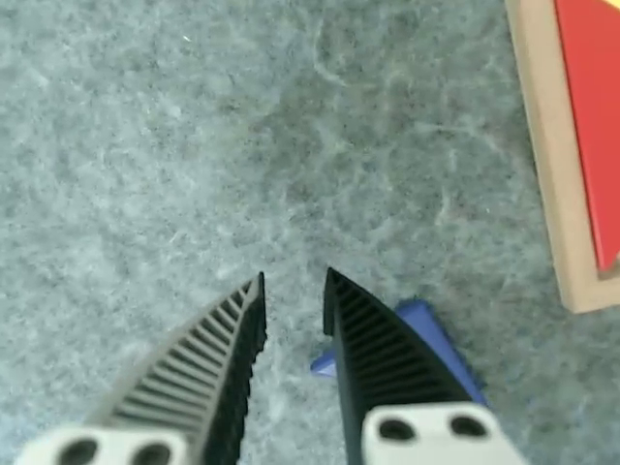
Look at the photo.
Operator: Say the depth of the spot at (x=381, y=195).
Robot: Estimated at 15.1 cm.
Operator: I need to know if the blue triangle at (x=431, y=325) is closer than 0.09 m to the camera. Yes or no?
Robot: no
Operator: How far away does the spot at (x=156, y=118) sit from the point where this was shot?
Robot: I'd say 15.0 cm.
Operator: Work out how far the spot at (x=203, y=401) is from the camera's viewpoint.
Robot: Depth: 8.2 cm.
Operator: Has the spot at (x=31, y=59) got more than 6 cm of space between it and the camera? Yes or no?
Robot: yes
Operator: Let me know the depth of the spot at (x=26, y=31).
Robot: Approximately 14.7 cm.
